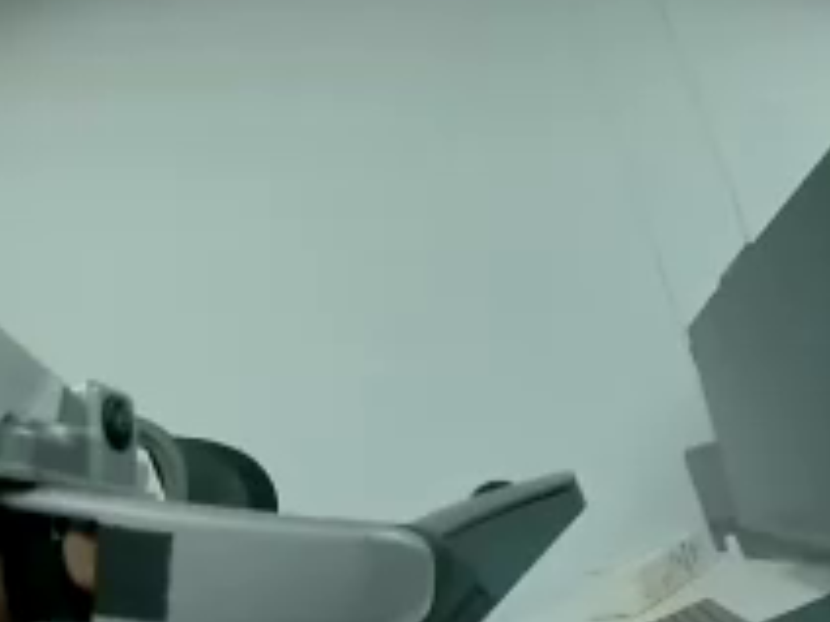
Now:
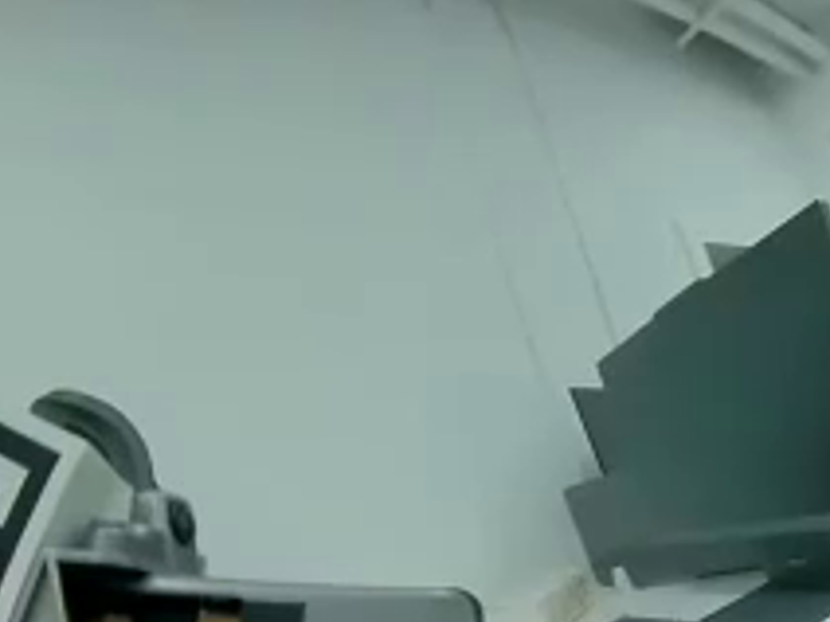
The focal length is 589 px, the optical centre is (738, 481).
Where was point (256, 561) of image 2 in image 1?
[394, 511]
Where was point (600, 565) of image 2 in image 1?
[715, 530]
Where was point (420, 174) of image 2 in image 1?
[554, 128]
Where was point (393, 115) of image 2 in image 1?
[524, 72]
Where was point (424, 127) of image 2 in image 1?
[557, 80]
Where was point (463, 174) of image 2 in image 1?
[600, 123]
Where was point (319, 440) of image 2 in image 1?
[454, 399]
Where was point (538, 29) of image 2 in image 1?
out of view
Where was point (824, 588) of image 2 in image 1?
out of view
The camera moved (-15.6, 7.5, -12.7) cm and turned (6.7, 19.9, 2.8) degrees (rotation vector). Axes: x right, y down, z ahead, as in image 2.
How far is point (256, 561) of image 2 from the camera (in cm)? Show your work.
Same point in image 1: (394, 511)
Lens distortion: too large to triangulate
Estimated depth ≈ 98.6 cm
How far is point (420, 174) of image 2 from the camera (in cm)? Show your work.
Same point in image 1: (554, 128)
Lens distortion: too large to triangulate
Estimated depth ≈ 143.2 cm
